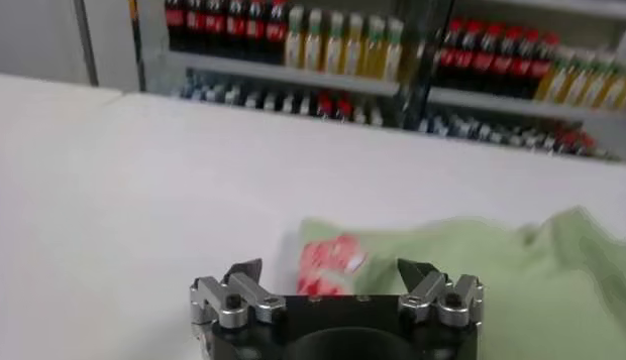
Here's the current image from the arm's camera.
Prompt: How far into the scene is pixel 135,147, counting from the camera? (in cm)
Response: Roughly 43.1 cm from the viewpoint.

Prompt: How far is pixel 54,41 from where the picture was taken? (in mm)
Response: Looks like 1834 mm.

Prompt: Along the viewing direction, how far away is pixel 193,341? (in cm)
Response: Around 23.2 cm.

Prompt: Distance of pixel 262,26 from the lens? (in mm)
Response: 1165 mm, roughly.

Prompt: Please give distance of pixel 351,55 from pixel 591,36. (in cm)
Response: Close to 115.1 cm.

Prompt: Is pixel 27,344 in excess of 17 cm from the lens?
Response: yes

